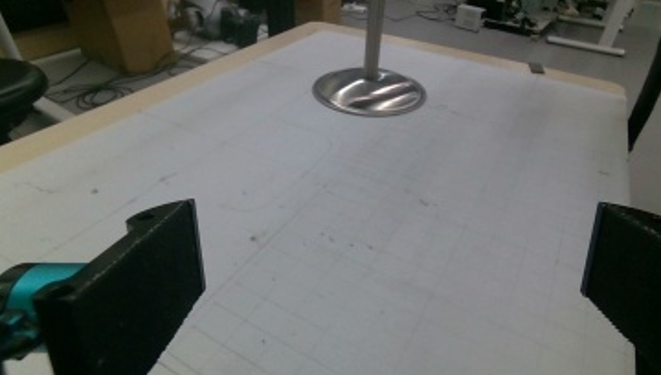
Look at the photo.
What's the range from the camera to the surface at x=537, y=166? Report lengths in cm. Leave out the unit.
39.2
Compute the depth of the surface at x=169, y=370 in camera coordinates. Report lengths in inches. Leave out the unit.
8.8
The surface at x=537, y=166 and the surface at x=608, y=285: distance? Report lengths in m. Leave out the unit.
0.347
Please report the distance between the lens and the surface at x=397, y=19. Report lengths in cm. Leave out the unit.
305.0
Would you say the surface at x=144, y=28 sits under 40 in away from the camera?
no
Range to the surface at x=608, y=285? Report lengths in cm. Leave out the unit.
8.2
